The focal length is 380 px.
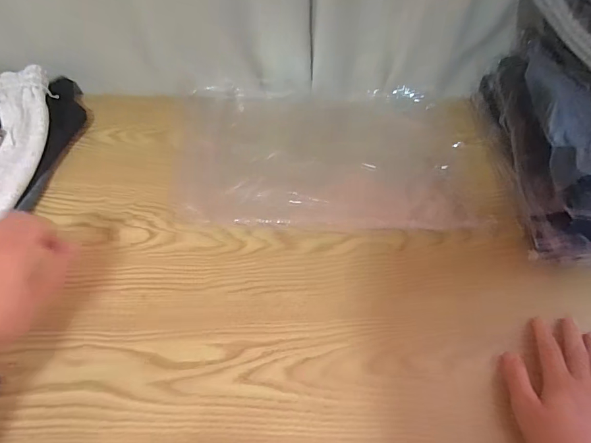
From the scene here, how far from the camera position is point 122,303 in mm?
440

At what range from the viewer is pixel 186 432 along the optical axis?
0.360 m

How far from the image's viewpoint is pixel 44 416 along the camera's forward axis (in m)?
0.357

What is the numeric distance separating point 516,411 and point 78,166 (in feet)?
2.112

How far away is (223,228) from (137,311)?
14.6 cm

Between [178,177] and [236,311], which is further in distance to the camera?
[178,177]

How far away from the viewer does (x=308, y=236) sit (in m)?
0.504

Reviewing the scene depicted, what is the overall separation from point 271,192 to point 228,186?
0.063 meters

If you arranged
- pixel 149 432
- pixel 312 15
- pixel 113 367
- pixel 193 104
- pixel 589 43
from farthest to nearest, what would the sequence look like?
1. pixel 193 104
2. pixel 312 15
3. pixel 589 43
4. pixel 113 367
5. pixel 149 432

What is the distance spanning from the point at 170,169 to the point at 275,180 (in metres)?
0.161

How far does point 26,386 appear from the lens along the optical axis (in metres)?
0.368

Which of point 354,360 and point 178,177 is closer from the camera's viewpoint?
point 354,360

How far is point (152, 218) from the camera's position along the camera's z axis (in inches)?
20.42

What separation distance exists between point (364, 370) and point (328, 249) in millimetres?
153

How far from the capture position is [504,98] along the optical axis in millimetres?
592

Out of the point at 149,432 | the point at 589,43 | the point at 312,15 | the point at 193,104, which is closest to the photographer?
the point at 149,432

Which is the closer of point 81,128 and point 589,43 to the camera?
point 589,43

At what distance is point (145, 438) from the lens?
353 mm

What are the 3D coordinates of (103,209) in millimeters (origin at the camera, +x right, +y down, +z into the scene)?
(-268, -17, 524)

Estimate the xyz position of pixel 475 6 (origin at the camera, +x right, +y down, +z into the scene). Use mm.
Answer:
(270, -323, 566)

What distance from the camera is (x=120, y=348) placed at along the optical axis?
16.16 inches

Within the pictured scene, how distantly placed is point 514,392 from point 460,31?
1.716 ft

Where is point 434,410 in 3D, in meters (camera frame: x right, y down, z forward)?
(0.141, 0.192, 0.383)
